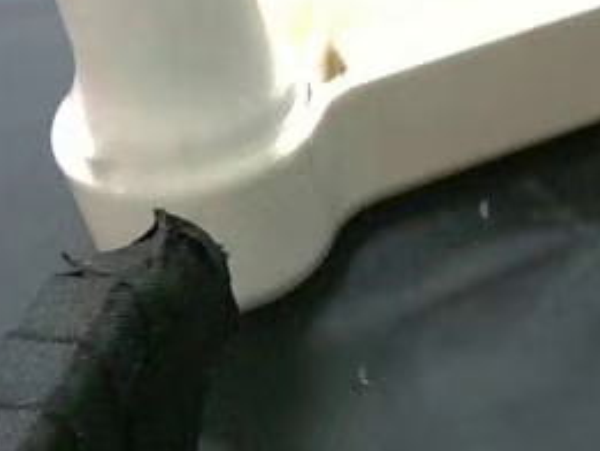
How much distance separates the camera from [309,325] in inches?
8.19

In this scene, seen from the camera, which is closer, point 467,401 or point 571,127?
point 467,401

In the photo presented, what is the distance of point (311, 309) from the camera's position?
21.1cm

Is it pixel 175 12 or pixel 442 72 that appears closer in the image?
pixel 175 12

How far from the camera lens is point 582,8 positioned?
0.206 meters

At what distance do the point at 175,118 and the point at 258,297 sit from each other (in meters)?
0.048

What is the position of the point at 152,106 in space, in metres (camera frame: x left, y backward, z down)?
(0.026, -0.173, -0.021)

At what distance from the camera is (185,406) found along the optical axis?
0.094 m

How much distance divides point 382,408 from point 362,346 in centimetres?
1.7

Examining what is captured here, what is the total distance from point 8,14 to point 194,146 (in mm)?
205

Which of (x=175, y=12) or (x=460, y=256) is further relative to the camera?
(x=460, y=256)

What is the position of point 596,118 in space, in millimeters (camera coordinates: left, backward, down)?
(-76, -233, -27)

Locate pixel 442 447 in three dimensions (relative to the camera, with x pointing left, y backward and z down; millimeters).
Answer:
(-27, -178, 41)

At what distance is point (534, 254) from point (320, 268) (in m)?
0.049

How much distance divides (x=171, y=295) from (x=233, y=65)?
0.291ft

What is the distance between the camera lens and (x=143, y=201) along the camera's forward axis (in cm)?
18.1

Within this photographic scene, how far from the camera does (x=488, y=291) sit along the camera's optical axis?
0.677ft

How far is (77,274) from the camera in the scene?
9.0 centimetres

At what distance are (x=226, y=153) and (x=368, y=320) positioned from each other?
5.2 centimetres

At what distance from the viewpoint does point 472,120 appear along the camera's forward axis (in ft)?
0.712

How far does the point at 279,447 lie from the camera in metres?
0.186
